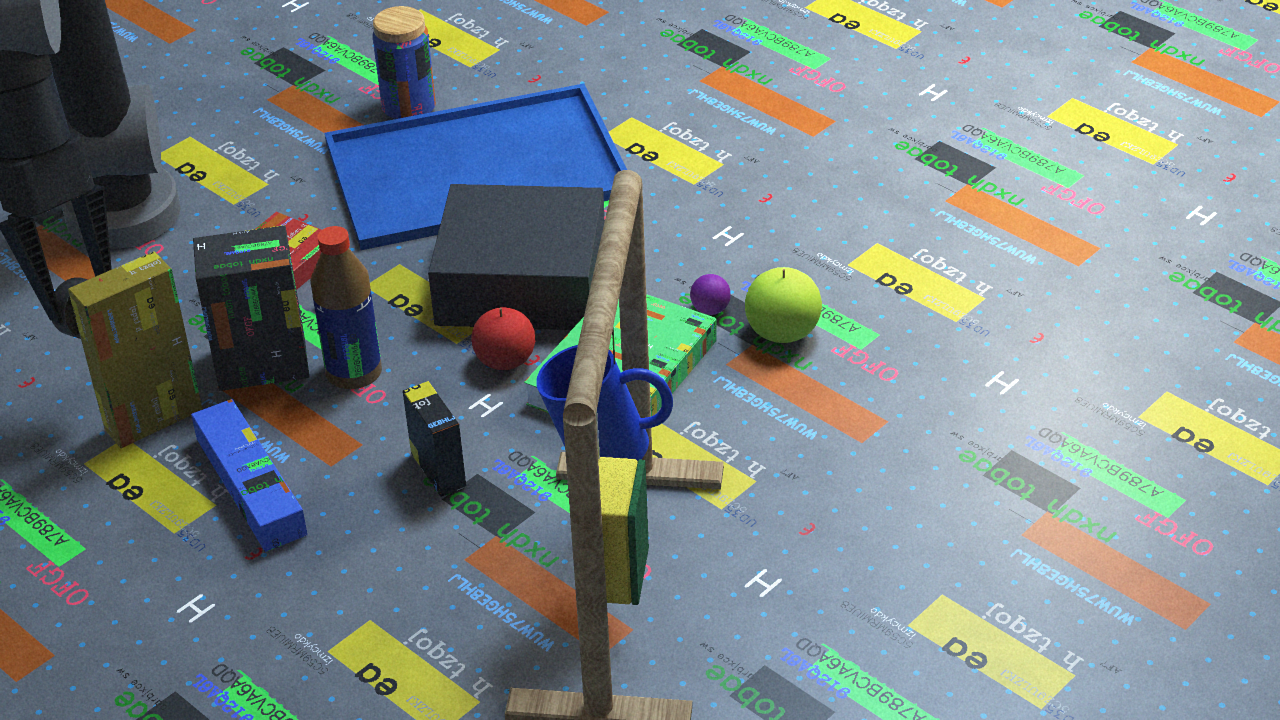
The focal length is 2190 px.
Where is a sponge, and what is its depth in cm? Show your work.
Position in the image: (624, 527)
Edges: (621, 458), (627, 603)
Apparent size = √((627 - 621)² + (603 - 458)²) = 145 px
Physical size ≈ 12.1 cm
Distance from the camera = focal length · physical size / apparent size = 2190 · 12.1 / 145 = 182.8 cm
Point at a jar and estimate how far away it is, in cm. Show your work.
Position in the image: (403, 62)
Edges: (376, 65), (430, 58)
Apparent size = √((430 - 376)² + (65 - 58)²) = 54 px
Physical size ≈ 6.4 cm
Distance from the camera = focal length · physical size / apparent size = 2190 · 6.4 / 54 = 259.6 cm
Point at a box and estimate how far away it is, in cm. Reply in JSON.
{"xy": [516, 253], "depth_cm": 227.4}
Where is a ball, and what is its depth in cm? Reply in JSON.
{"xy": [710, 294], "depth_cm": 227.2}
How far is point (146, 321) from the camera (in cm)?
210.7
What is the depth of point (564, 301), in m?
2.27
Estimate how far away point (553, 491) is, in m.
2.11
